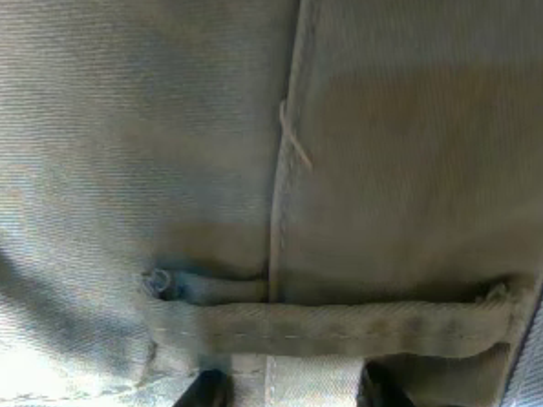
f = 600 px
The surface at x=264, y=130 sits 0.084 m from the camera.
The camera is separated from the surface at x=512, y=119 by 0.076 m.
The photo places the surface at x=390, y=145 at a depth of 0.080 m.
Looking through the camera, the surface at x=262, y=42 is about 0.078 m away.
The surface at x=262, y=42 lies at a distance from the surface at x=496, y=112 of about 0.032 m.
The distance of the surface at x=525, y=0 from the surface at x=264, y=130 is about 0.037 m.
